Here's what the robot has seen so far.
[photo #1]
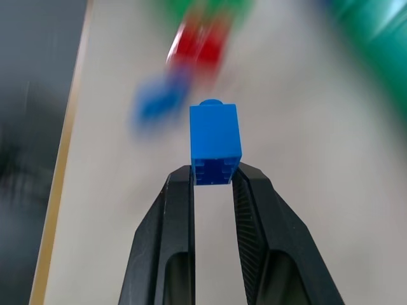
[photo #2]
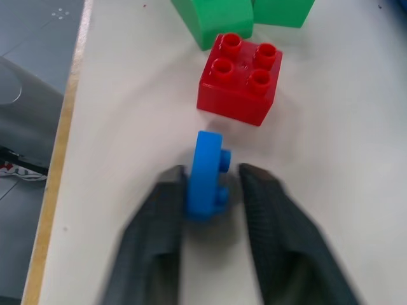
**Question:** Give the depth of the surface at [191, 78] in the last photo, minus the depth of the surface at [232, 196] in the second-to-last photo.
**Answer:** 27 millimeters.

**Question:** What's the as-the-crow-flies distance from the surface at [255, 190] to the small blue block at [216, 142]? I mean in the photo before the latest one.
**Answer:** 22 millimeters.

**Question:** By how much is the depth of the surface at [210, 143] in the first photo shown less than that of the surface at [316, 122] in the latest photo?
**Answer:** 35 millimeters.

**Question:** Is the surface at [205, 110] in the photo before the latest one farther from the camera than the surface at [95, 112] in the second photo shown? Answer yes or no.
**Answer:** No.

